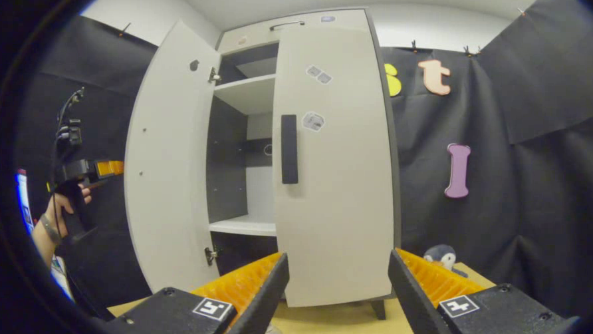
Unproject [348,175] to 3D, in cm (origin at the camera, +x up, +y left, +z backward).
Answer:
(-2.2, -11.0, -44.7)

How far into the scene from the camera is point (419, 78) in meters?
0.93

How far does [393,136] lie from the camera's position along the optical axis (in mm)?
447

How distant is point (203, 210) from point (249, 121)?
1.493 feet

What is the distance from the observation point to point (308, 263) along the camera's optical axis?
43.2 cm

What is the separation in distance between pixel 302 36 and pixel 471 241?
125.9cm

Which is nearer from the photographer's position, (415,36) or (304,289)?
(304,289)

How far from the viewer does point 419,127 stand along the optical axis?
2.927 ft

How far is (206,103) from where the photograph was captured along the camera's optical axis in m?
0.57

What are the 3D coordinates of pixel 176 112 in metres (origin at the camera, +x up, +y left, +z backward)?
(0.149, 0.302, -0.451)

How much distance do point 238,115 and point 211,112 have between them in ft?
0.56

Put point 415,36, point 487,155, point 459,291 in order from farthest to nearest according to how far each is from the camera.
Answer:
point 415,36 > point 487,155 > point 459,291

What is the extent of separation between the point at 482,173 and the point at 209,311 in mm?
1178

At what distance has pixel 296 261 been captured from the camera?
43.3cm

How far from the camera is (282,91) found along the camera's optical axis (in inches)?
18.70

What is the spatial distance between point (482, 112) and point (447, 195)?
553 mm

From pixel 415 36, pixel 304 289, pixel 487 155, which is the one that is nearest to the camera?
pixel 304 289

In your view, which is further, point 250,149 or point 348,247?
point 250,149

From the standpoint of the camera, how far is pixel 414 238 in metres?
0.88

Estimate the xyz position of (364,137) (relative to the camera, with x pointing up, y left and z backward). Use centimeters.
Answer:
(7.6, -15.1, -45.3)

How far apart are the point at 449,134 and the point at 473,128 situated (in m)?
0.16

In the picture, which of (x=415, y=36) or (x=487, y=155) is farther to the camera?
(x=415, y=36)

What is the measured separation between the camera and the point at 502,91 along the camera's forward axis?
64.8 cm
